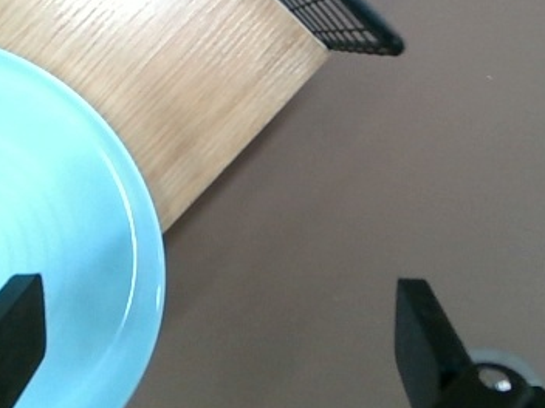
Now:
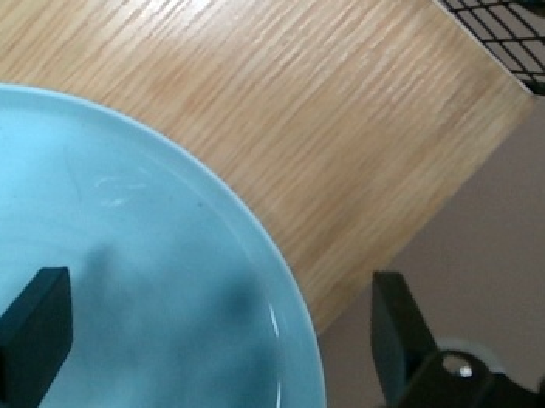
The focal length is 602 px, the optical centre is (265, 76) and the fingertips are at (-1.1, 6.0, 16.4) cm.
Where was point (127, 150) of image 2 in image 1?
[17, 82]
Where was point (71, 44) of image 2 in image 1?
out of view
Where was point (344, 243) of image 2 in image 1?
[187, 157]
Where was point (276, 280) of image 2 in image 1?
[131, 180]
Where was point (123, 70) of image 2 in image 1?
[20, 26]
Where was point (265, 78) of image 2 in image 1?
[128, 34]
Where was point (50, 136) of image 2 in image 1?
out of view
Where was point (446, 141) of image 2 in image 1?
[263, 82]
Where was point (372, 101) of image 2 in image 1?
[207, 51]
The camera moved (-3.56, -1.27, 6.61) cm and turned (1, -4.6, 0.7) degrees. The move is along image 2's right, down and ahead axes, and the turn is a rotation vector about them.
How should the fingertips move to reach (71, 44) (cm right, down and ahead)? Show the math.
Match in image 1: out of view, so can't triangulate
Depth by eye ≈ 17.7 cm
Right of the camera = (x − centre x) × depth ÷ focal length = (71 − 265) × 17.7 ÷ 602 = -5.7 cm
Down from the camera = (y − centre y) × depth ÷ focal length = (44 − 76) × 17.7 ÷ 602 = -0.9 cm
Offset = (right, down, depth) − fingertips = (-5.7, -0.9, 17.7) − (-1.1, 6.0, 16.4) = (-4.6, -6.9, 1.3) cm
Between the fingers? no
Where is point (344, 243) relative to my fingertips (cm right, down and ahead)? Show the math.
Match in image 1: (187, 157)
Lens distortion: small
Corrected for the turn = (187, 157) rotated by (-1, 4.6, -0.7) degrees = (237, 168)
Disparity in x = 237 − 344 = -107 px
Pixels from centre = 237 − 265 = -28 px
Depth = (focal length × move right − pixels from centre × move ahead) ÷ disparity = (602 × (-3.56) − (-28) × 6.61) ÷ (-107) = (-2143.12 − (-185.08)) ÷ (-107) = -1958.04 ÷ (-107) = 18.3 cm
Right of the camera = (x − centre x) × depth ÷ focal length = (344 − 265) × 18.3 ÷ 602 = 2.4 cm
Down from the camera = (y − centre y) × depth ÷ focal length = (243 − 76) × 18.3 ÷ 602 = 5.1 cm
Offset = (right, down, depth) − fingertips = (2.4, 5.1, 18.3) − (-1.1, 6.0, 16.4) = (3.5, -0.9, 1.9) cm
Between the fingers? no
